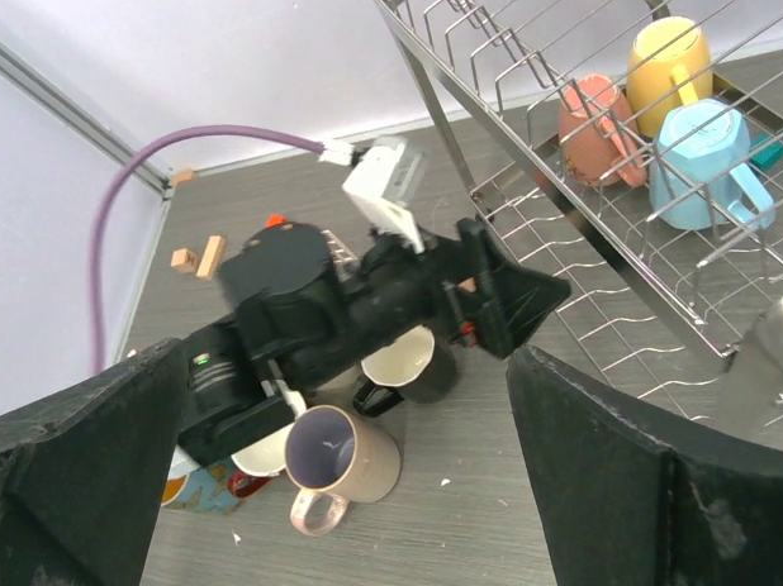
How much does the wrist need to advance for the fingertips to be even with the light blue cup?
Projected onto the approach axis, the distance from the fingertips to the light blue cup comes to 29.9 centimetres.

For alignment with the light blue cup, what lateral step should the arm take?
Seen from the wrist camera, the light blue cup is offset from the fingertips by 29.8 centimetres to the right.

